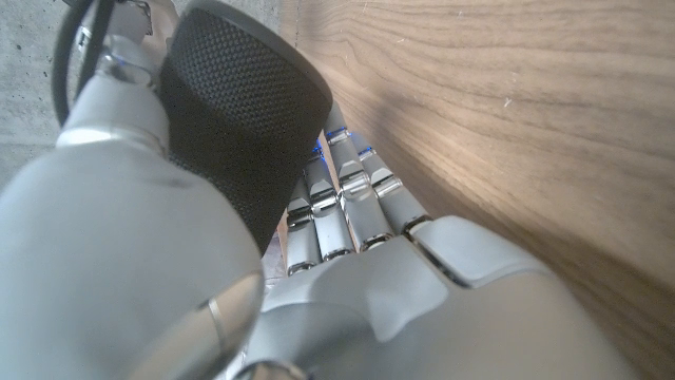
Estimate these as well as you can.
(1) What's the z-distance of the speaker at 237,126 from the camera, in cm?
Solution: 9.1 cm.
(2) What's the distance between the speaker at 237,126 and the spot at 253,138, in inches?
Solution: 0.3 in.
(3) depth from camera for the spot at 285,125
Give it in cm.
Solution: 9.7 cm.
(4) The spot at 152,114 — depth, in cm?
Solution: 7.3 cm.
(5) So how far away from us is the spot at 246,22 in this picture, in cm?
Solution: 8.3 cm.
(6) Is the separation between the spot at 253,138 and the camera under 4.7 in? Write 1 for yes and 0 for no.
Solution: 1
